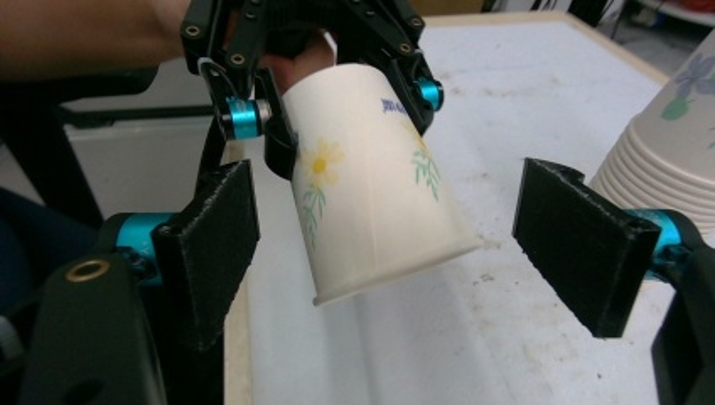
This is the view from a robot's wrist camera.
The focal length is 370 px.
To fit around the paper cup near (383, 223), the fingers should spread 2 in.
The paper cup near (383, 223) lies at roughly 4 in from the camera.
